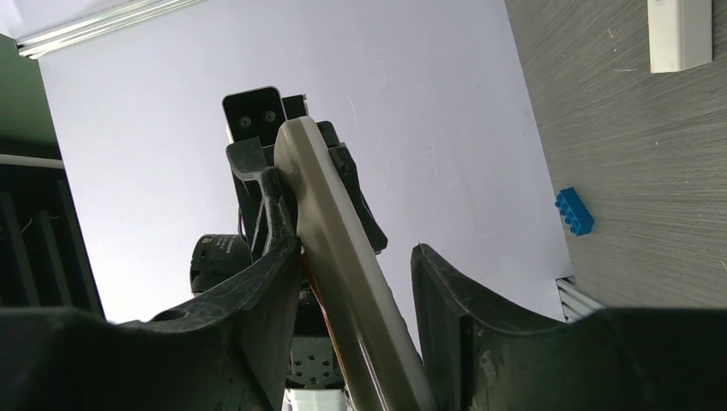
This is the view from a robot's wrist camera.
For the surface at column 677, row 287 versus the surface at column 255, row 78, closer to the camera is the surface at column 677, row 287.
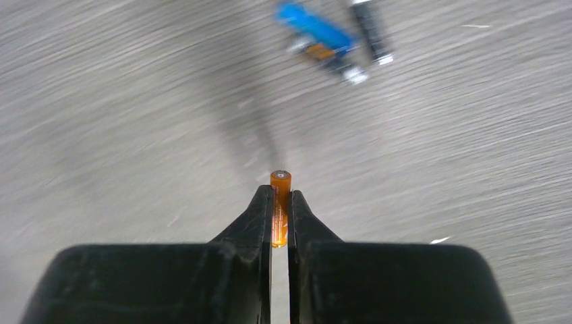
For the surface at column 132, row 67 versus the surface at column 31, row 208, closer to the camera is the surface at column 132, row 67.
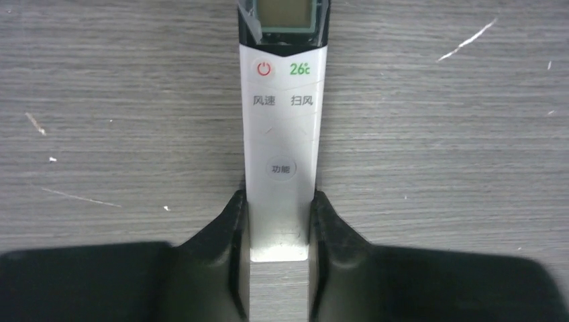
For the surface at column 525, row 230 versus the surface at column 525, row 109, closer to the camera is the surface at column 525, row 109.
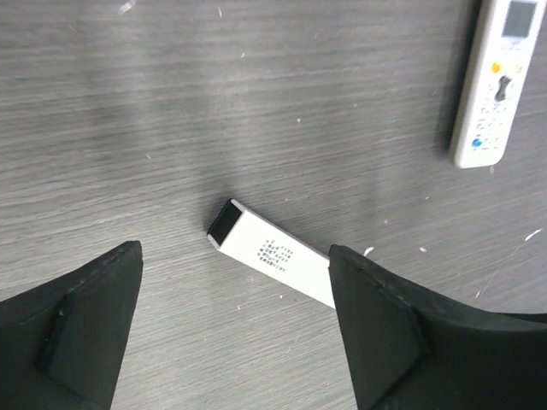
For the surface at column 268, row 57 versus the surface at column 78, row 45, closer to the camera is the surface at column 78, row 45.
